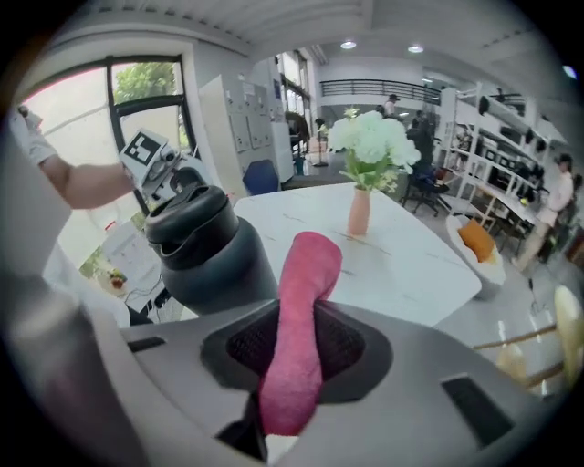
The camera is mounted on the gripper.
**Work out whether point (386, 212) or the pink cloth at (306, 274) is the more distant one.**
point (386, 212)

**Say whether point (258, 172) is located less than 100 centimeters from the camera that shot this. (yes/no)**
no

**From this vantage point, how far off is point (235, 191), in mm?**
1697 millimeters

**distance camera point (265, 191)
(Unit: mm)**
1555 millimeters

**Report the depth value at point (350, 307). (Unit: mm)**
79 millimeters

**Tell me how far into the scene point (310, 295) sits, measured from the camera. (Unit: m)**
0.098 meters

